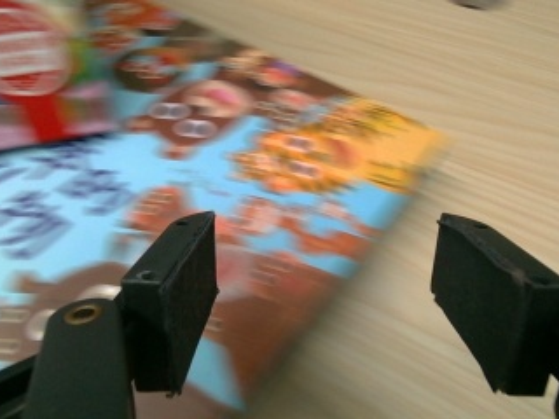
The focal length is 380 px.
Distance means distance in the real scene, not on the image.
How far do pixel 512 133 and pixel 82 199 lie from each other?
0.22 meters

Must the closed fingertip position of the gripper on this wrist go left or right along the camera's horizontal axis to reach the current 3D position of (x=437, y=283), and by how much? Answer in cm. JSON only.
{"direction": "right", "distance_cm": 2.7}

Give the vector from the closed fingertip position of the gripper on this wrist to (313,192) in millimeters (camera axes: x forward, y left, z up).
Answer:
(34, -2, 13)

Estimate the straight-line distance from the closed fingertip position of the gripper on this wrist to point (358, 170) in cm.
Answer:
5.1

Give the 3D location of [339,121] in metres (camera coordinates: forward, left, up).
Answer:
(0.171, -0.027, 0.040)

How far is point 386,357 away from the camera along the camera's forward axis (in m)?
0.14

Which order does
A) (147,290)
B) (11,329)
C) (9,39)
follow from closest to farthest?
(147,290), (11,329), (9,39)

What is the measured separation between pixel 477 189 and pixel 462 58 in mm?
119

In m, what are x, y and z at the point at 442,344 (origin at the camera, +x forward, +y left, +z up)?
(0.141, -0.062, -0.051)

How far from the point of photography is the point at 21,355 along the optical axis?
0.367 feet

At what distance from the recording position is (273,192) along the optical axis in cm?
14.7

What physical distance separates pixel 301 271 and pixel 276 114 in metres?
0.08

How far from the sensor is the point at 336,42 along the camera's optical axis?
270 millimetres

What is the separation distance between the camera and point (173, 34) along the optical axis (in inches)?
8.54

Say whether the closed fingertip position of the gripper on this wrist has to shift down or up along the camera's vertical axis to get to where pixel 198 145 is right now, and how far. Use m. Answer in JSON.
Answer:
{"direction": "up", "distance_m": 0.034}

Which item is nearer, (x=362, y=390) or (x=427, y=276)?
(x=362, y=390)

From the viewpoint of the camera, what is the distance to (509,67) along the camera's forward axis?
0.807 feet

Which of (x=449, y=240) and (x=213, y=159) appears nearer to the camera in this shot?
(x=449, y=240)

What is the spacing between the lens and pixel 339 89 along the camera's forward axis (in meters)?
0.18

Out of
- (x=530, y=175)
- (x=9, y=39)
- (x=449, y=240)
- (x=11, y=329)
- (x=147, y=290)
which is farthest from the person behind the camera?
(x=530, y=175)

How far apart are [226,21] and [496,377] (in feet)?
0.97

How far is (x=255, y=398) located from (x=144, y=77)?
158mm

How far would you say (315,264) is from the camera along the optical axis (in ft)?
0.42

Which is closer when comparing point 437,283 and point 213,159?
point 437,283

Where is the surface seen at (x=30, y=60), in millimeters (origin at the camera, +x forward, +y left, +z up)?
(149, 97, 58)

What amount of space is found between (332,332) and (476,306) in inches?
3.07

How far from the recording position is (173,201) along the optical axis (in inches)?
5.71
